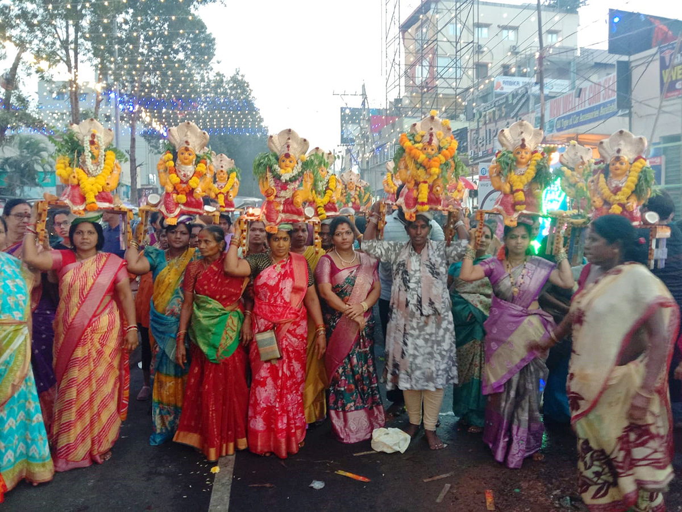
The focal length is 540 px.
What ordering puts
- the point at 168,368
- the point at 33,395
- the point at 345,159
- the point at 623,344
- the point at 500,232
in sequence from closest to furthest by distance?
the point at 623,344 < the point at 33,395 < the point at 168,368 < the point at 500,232 < the point at 345,159

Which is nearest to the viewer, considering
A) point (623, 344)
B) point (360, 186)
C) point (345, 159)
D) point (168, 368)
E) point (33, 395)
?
point (623, 344)

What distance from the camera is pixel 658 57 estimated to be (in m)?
13.1

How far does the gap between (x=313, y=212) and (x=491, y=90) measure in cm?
2316

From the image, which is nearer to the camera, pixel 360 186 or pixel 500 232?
pixel 500 232

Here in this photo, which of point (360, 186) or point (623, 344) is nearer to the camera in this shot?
point (623, 344)

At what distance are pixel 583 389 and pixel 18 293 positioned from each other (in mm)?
3439

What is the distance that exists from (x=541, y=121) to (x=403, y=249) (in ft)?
41.4

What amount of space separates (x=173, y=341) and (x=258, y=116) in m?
23.3

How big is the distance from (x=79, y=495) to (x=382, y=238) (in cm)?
299

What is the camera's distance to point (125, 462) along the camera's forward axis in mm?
4051

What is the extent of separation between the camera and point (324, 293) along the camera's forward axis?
4320mm

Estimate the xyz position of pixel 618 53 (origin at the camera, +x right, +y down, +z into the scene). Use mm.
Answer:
(7886, -5767, 15289)

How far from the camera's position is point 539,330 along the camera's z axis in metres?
3.90

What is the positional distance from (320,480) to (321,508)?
14.1 inches

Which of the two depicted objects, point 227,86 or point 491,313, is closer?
point 491,313

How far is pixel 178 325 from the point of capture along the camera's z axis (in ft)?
14.3

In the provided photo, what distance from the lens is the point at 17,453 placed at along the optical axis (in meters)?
3.58

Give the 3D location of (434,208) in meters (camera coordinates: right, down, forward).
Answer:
(0.75, -0.38, 4.33)

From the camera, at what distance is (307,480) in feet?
12.3

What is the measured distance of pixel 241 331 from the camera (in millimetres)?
4301

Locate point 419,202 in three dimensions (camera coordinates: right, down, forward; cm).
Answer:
(62, -42, 424)

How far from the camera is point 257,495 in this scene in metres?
3.54
